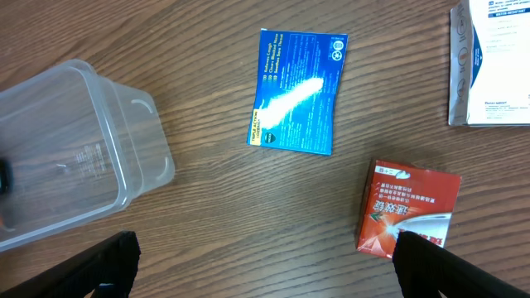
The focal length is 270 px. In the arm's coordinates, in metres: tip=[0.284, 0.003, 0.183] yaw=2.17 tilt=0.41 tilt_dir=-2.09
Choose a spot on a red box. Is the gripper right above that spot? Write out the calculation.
Red box: at (411, 193)
Where the gripper would land: (297, 170)
Offset right in the picture ≈ 0.101 m
Offset up in the picture ≈ -0.012 m
Picture right, in the arm's axes = (cos(yaw), sin(yaw)) = (cos(2.17), sin(2.17)) = (-0.564, 0.826)
Picture up, in the arm's axes = (-sin(yaw), cos(yaw)) = (-0.826, -0.564)
Move = offset right × picture right + offset up × picture up = 0.101 × (-0.564, 0.826) + (-0.012) × (-0.826, -0.564) = (-0.047, 0.090) m
Target = tip + move = (0.284, 0.003) + (-0.047, 0.090) = (0.237, 0.093) m
Length of the move = √((-0.047)² + 0.090²) = 0.102 m
Lined up (within 0.02 m)? 0.102 ≥ 0.02, so no
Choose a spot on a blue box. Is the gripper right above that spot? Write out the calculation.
Blue box: at (301, 63)
Where the gripper would land: (297, 170)
Offset right in the picture ≈ 0.004 m
Offset up in the picture ≈ 0.104 m
Picture right, in the arm's axes = (cos(yaw), sin(yaw)) = (cos(2.17), sin(2.17)) = (-0.564, 0.826)
Picture up, in the arm's axes = (-sin(yaw), cos(yaw)) = (-0.826, -0.564)
Move = offset right × picture right + offset up × picture up = 0.004 × (-0.564, 0.826) + 0.104 × (-0.826, -0.564) = (-0.088, -0.055) m
Target = tip + move = (0.284, 0.003) + (-0.088, -0.055) = (0.196, -0.052) m
Length of the move = √((-0.088)² + (-0.055)²) = 0.104 m
Lined up (within 0.02 m)? 0.104 ≥ 0.02, so no
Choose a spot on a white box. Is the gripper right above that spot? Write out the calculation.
White box: at (490, 23)
Where the gripper would land: (297, 170)
Offset right in the picture ≈ 0.154 m
Offset up in the picture ≈ 0.128 m
Picture right, in the arm's axes = (cos(yaw), sin(yaw)) = (cos(2.17), sin(2.17)) = (-0.564, 0.826)
Picture up, in the arm's axes = (-sin(yaw), cos(yaw)) = (-0.826, -0.564)
Move = offset right × picture right + offset up × picture up = 0.154 × (-0.564, 0.826) + 0.128 × (-0.826, -0.564) = (-0.193, 0.055) m
Target = tip + move = (0.284, 0.003) + (-0.193, 0.055) = (0.091, 0.058) m
Length of the move = √((-0.193)² + 0.055²) = 0.201 m
Lined up (within 0.02 m)? 0.201 ≥ 0.02, so no
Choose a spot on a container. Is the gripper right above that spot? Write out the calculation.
Container: at (85, 156)
Where the gripper would land: (297, 170)
Offset right in the picture ≈ -0.269 m
Offset up in the picture ≈ 0.009 m
Picture right, in the arm's axes = (cos(yaw), sin(yaw)) = (cos(2.17), sin(2.17)) = (-0.564, 0.826)
Picture up, in the arm's axes = (-sin(yaw), cos(yaw)) = (-0.826, -0.564)
Move = offset right × picture right + offset up × picture up = -0.269 × (-0.564, 0.826) + 0.009 × (-0.826, -0.564) = (0.144, -0.227) m
Target = tip + move = (0.284, 0.003) + (0.144, -0.227) = (0.428, -0.224) m
Length of the move = √(0.144² + (-0.227)²) = 0.269 m
Lined up (within 0.02 m)? 0.269 ≥ 0.02, so no
